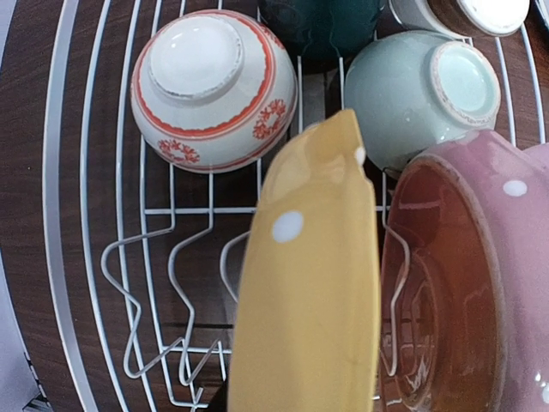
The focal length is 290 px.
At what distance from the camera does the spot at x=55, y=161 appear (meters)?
The depth is 0.103 meters.
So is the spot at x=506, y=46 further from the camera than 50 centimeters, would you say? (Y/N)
N.
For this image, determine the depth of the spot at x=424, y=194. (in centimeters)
Somewhere near 12.0 centimeters.
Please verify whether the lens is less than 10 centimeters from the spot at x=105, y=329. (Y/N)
N.
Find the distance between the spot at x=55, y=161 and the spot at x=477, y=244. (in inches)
Around 6.5 inches, point to point.
